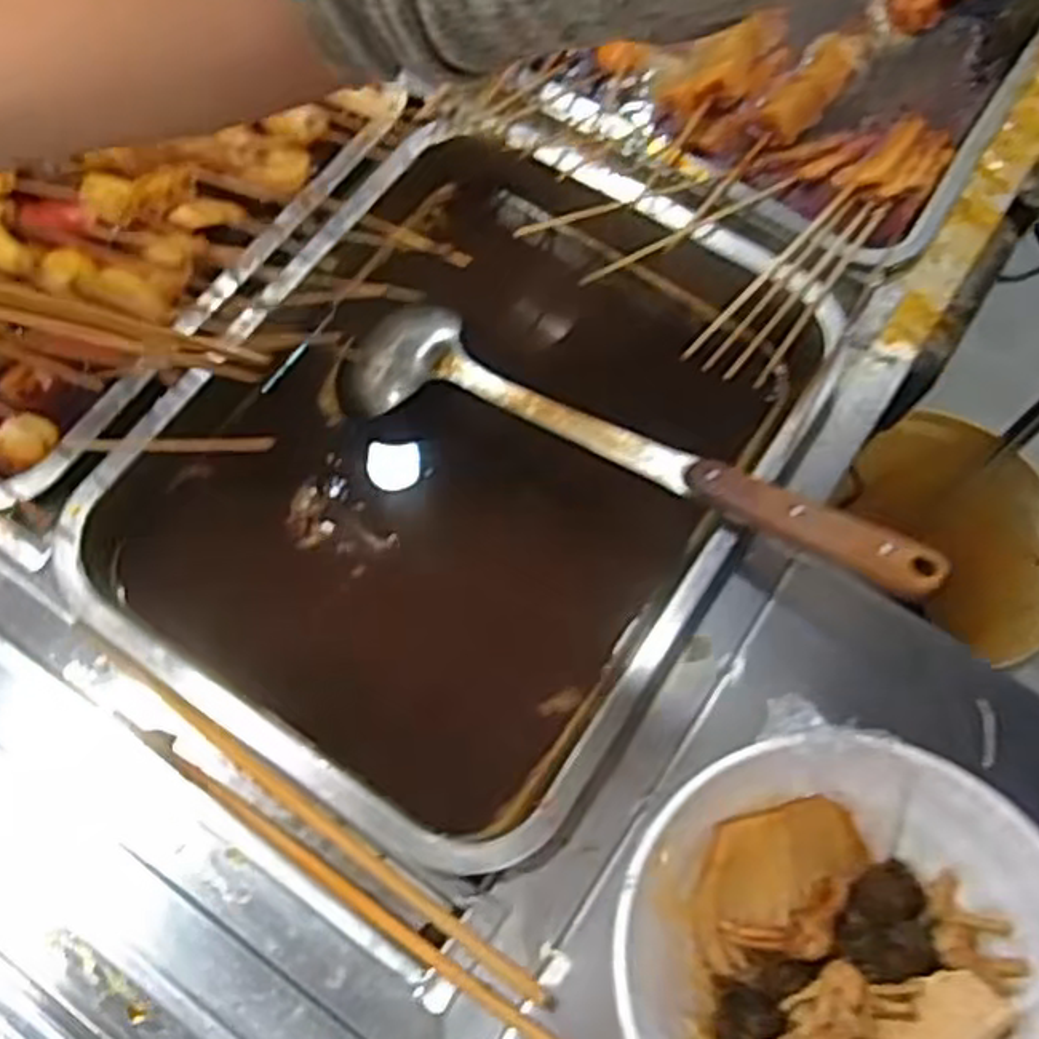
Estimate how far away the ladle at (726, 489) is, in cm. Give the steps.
Edges: (338, 361), (944, 559)
Physical size ≈ 34.2 cm
Apparent size = √((944 - 338)² + (559 - 361)²) = 638 px
Focal length ≈ 1030 px
Distance = focal length × physical size / apparent size = 1030 × 34.2 / 638 = 55.2 cm
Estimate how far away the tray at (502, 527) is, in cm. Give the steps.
Edges: (750, 245), (330, 804)
Physical size ≈ 40.7 cm
Apparent size = √((750 - 330)² + (804 - 245)²) = 699 px
Distance = focal length × physical size / apparent size = 1030 × 40.7 / 699 = 60.0 cm
